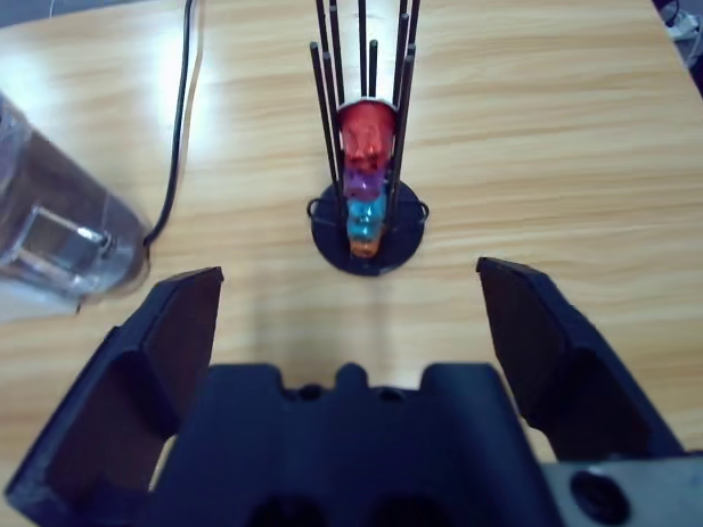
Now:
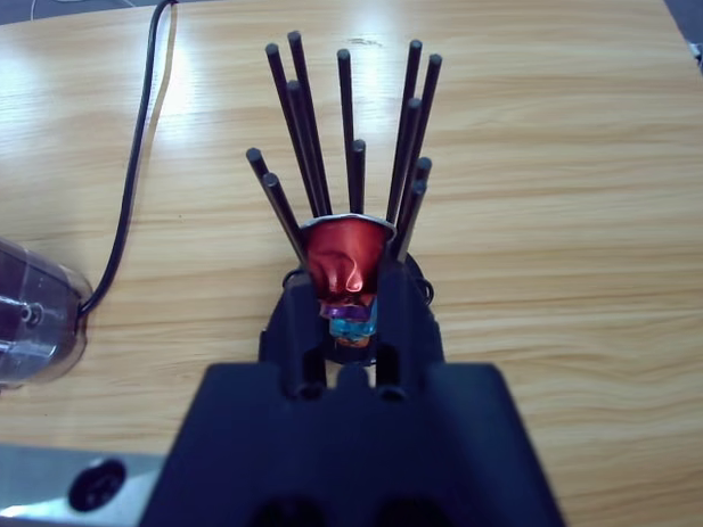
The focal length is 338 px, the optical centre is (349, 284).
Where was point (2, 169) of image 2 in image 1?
[67, 135]
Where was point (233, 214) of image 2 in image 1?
[261, 162]
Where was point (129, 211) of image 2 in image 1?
[177, 163]
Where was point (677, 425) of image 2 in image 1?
[637, 315]
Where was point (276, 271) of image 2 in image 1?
[299, 206]
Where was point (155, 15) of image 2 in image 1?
[187, 4]
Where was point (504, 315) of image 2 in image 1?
[487, 233]
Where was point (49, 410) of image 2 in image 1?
[124, 318]
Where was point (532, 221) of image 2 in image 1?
[512, 157]
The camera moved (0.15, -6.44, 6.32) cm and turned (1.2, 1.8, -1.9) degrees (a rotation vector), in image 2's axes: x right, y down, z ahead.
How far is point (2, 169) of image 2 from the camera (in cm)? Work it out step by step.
In image 1: (67, 135)
Lens distortion: too large to triangulate
Depth ≈ 31.4 cm
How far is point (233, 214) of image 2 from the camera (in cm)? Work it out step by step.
In image 1: (261, 162)
Lens distortion: small
Without the rotation = (261, 162) rotated by (-1.2, -1.8, 1.9) degrees = (254, 166)
Disparity in y = 166 − 214 = -48 px
Pixels from centre = 166 − 284 = -118 px
Depth = (focal length × move down − pixels from centre × move ahead) ÷ disparity = (338 × (-6.44) − (-118) × 6.32) ÷ (-48) = (-2176.72 − (-745.76)) ÷ (-48) = -1430.96 ÷ (-48) = 29.8 cm
